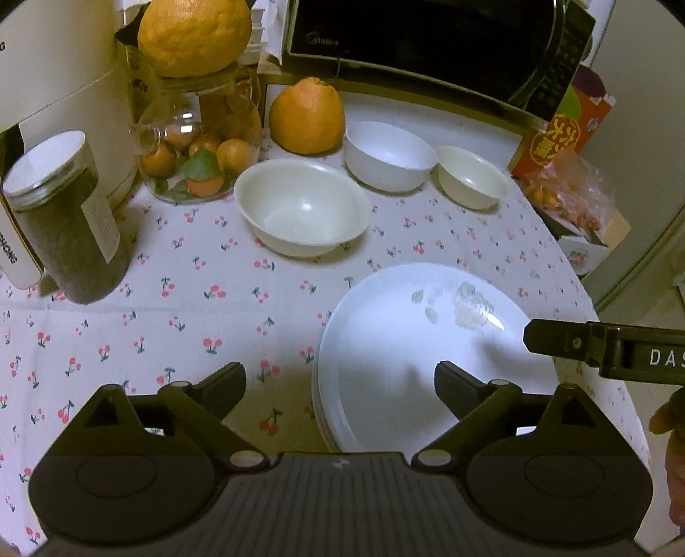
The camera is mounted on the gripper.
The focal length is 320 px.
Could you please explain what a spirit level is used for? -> A spirit level is used to check whether a surface is perfectly horizontal or vertical.
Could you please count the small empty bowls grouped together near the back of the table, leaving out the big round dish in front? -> Three bowls
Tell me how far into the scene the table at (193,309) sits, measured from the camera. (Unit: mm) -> 219 mm
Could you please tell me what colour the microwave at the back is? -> Black
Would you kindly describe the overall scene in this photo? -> A table with a small cherry-patterned covering holds several pale bowls, a large round white dish and some jars, with orange fruit towards the back. A microwave stands behind them, and a dark two-sided gripper fills the bottom of the view. Part of a person's hand can be seen at the right edge.
